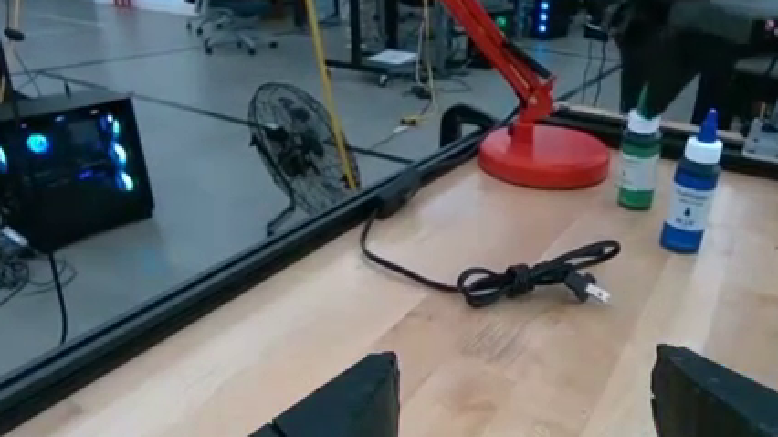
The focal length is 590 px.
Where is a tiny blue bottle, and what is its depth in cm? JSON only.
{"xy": [700, 169], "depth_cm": 48.7}
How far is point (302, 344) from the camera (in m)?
0.394
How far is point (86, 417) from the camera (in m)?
0.325
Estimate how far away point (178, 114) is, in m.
3.510
